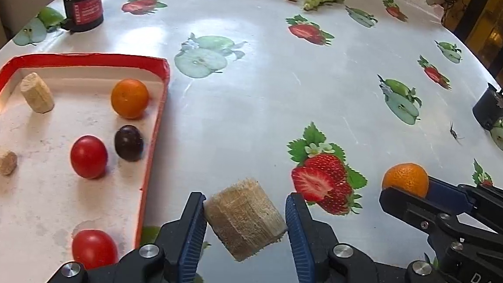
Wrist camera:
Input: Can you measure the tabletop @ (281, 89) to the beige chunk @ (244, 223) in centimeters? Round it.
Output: Roughly 21 cm.
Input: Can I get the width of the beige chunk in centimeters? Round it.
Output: Somewhere near 3 cm.
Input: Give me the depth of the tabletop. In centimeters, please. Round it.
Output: It's 29 cm away.
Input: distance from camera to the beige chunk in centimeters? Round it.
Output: Around 10 cm.
